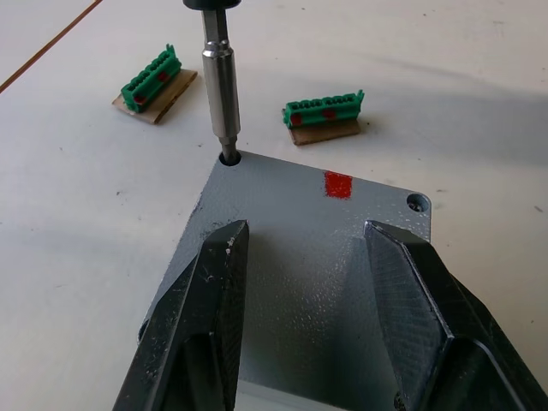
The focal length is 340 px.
the green terminal block located at [139, 92] breadth: 0.6 inches
